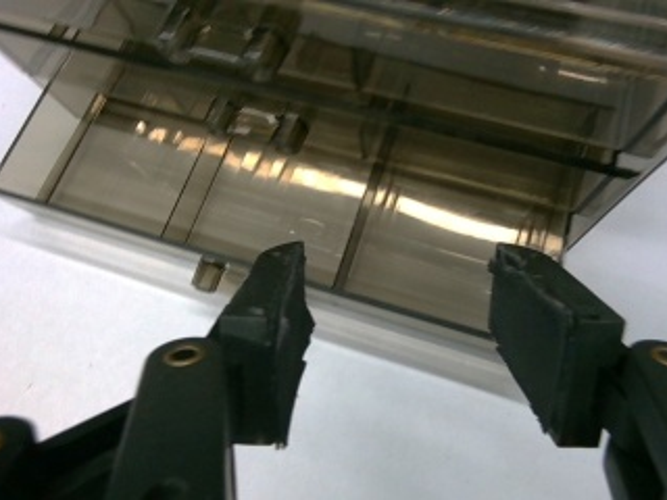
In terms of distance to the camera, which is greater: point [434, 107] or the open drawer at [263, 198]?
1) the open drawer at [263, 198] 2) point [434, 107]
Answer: 1) the open drawer at [263, 198]
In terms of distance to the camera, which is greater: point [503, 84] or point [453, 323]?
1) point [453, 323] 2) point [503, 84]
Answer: 1) point [453, 323]
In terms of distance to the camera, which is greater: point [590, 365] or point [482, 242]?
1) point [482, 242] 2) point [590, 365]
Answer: 1) point [482, 242]
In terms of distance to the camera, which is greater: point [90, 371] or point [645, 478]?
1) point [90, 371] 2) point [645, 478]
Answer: 1) point [90, 371]
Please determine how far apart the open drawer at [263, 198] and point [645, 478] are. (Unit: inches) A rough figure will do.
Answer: 7 in
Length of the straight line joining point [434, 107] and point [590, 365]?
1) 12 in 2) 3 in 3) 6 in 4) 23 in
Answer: 2) 3 in
